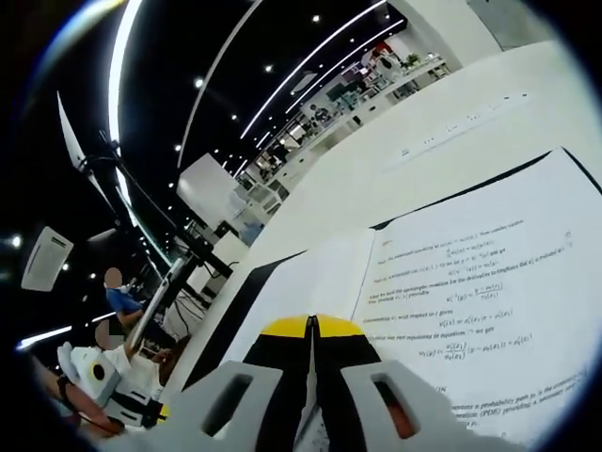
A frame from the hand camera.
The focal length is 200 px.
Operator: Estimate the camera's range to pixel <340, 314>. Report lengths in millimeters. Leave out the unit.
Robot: 132
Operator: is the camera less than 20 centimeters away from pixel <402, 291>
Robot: yes
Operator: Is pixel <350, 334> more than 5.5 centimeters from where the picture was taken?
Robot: yes
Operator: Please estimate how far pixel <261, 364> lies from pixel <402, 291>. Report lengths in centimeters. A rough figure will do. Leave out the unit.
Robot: 9
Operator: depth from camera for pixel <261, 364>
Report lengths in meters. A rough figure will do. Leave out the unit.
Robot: 0.06
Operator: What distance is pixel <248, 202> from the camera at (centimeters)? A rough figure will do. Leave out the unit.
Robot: 341
